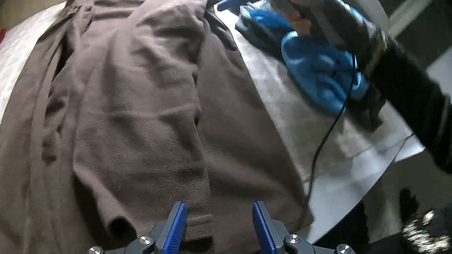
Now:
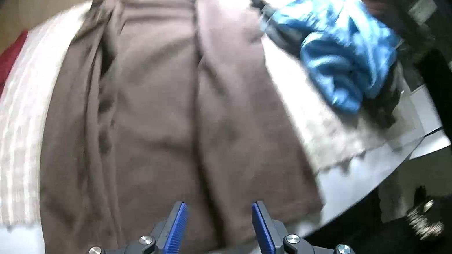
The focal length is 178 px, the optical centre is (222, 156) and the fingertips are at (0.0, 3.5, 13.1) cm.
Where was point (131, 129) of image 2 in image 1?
[82, 134]
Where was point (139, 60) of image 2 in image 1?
[99, 58]
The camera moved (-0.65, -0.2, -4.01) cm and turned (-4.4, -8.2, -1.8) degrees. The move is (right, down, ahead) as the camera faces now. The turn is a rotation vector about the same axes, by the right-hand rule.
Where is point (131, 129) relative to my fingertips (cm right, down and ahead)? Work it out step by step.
In image 1: (82, 134)
Lens distortion: too large to triangulate
Estimated depth ≈ 17.7 cm
Right of the camera ≈ -10.0 cm
Down from the camera ≈ -3.0 cm
Offset = (right, down, depth) - fingertips = (-10.0, -3.0, 17.7) - (0.0, 3.5, 13.1) = (-10.0, -6.5, 4.6) cm
Would the fingertips close on that exact spot? no
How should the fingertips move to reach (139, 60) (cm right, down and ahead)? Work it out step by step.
In image 1: (99, 58)
Lens distortion: too large to triangulate
Estimated depth ≈ 20.4 cm
Right of the camera ≈ -11.6 cm
Down from the camera ≈ -13.5 cm
Offset = (right, down, depth) - fingertips = (-11.6, -13.5, 20.4) - (0.0, 3.5, 13.1) = (-11.6, -17.0, 7.3) cm
Would the fingertips close on that exact spot? no
